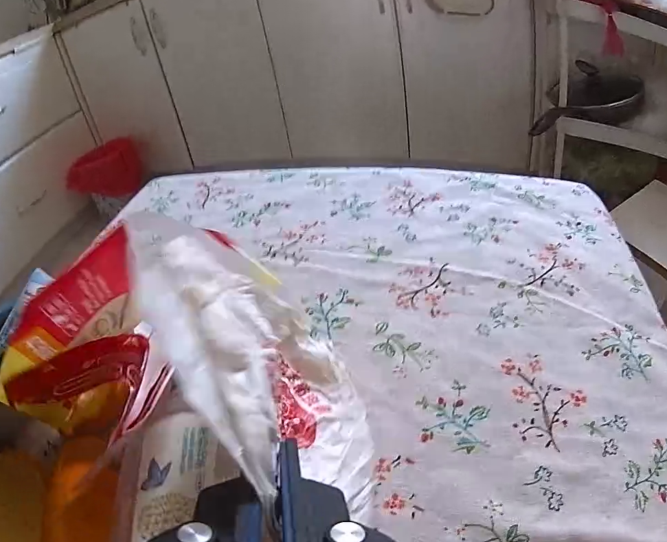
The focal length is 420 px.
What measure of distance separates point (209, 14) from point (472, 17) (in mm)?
733

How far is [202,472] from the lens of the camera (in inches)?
5.10

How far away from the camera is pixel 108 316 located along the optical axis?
16.5cm

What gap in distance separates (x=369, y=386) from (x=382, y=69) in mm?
1091

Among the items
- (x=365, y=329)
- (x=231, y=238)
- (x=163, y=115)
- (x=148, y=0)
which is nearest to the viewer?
(x=365, y=329)

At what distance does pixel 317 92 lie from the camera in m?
1.191

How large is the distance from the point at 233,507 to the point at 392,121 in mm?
1245

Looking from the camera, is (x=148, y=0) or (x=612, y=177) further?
(x=148, y=0)

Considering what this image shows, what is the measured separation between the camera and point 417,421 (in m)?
0.206

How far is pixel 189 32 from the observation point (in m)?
1.108

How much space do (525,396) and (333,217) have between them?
0.221m

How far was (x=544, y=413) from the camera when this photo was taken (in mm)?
199

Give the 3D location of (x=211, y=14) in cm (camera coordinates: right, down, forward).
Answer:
(-32.2, -78.7, 106.3)

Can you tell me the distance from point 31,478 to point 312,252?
25.2 centimetres

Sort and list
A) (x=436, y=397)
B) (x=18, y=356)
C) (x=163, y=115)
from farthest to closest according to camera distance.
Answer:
(x=163, y=115), (x=436, y=397), (x=18, y=356)

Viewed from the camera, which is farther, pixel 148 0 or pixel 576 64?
pixel 148 0

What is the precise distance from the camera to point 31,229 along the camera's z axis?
3.680 ft

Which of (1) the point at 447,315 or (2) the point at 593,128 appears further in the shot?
(2) the point at 593,128

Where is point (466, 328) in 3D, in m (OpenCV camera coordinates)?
(0.083, 0.033, 0.253)

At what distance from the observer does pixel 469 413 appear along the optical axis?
0.205 meters

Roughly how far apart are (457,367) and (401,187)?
0.213m

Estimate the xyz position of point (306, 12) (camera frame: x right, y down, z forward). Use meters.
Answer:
(-0.045, -0.737, 1.031)

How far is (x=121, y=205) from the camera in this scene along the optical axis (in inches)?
51.84
